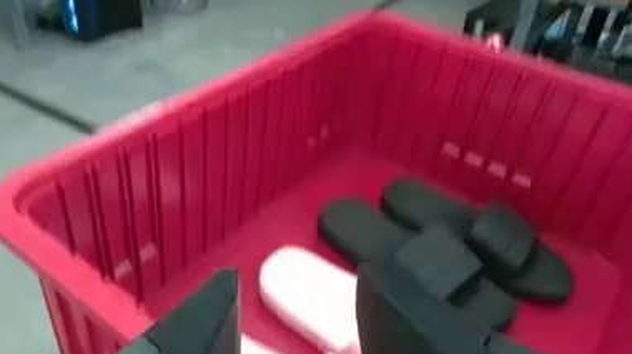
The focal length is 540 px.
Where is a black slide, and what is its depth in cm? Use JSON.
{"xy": [526, 266], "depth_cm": 60.5}
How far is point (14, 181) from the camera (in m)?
0.397
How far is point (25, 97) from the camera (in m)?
2.847
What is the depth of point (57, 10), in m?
3.477
